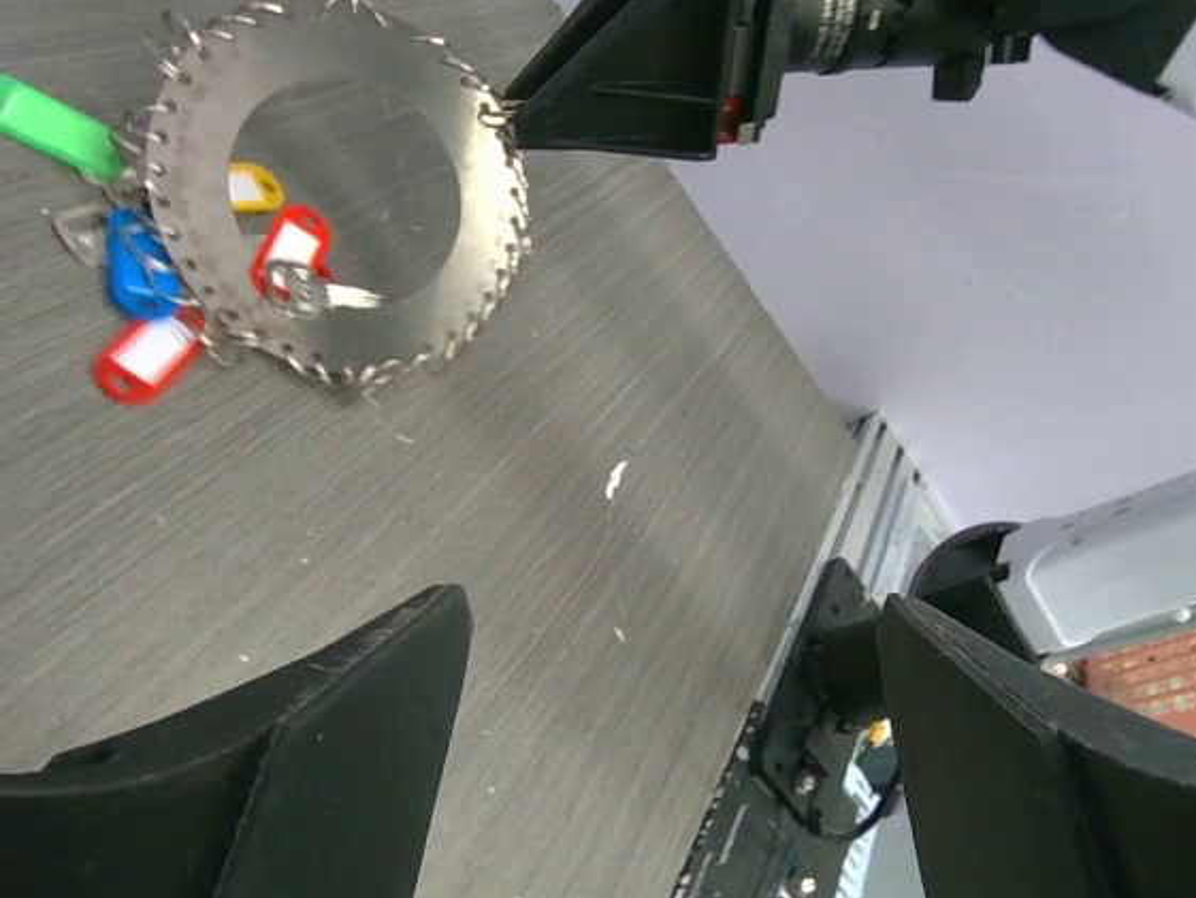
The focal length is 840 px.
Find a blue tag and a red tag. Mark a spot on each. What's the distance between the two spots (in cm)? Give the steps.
Blue tag: pixel (143, 282), depth ~ 29.9 cm
Red tag: pixel (150, 357), depth ~ 29.8 cm
Gap in the image plane ~ 2.7 cm
Depth gap = 29.9 - 29.8 = 0.1 cm
Straight-line distance = sqrt(gap in the image plane**2 + depth gap**2) = sqrt(2.7**2 + 0.1**2) = 2.7 cm
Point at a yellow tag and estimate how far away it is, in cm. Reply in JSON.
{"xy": [252, 188], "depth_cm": 34.2}
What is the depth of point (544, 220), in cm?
51.1
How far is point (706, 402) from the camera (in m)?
0.57
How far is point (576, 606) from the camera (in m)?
0.42
